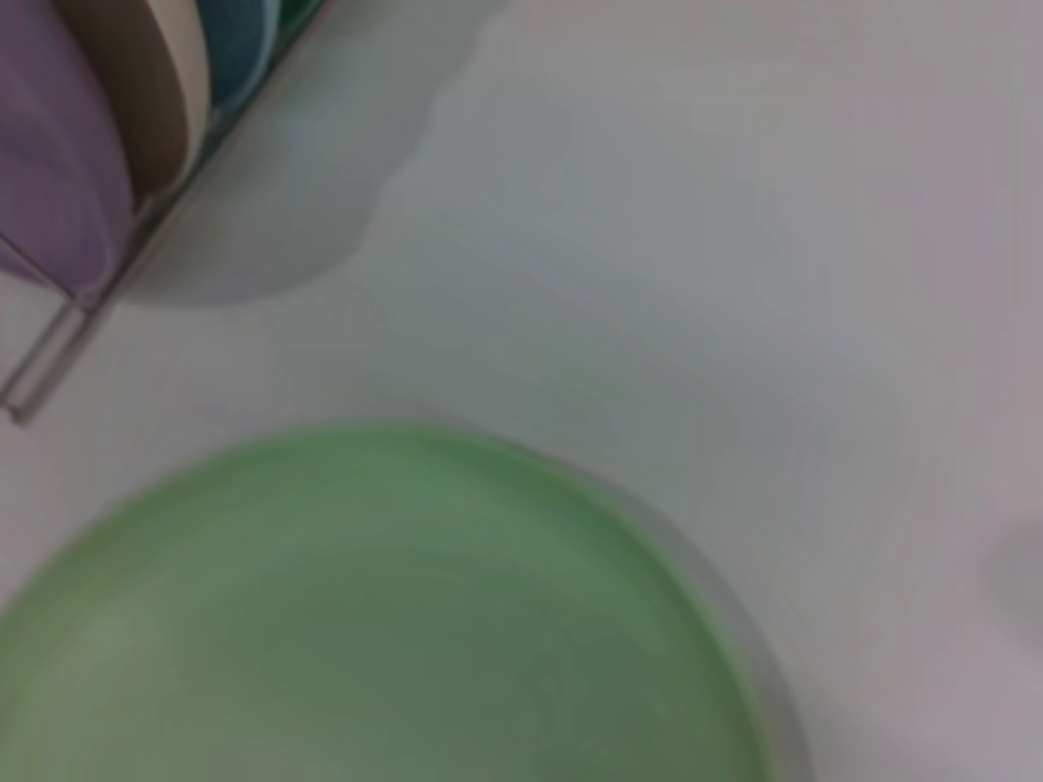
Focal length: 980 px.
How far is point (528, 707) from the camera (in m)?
0.23
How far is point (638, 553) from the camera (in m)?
0.24
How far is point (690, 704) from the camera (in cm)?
22.4
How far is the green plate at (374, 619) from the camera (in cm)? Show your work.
True size ≈ 17.1 cm
Edge pixels: (13, 604), (693, 604)
Size in pixels = 693 - 13 = 680 px
Distance from the camera = focal length · true size / size in pixels = 980 · 17.1 / 680 = 24.6 cm
